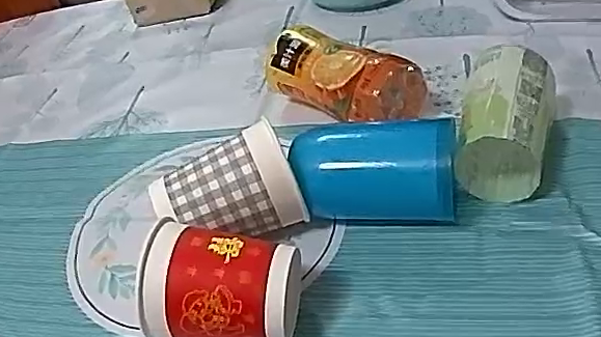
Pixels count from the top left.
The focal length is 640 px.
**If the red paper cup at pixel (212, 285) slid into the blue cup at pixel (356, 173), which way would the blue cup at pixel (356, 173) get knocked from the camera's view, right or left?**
right

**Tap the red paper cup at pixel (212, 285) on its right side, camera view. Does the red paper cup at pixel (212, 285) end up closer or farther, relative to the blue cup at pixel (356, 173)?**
farther

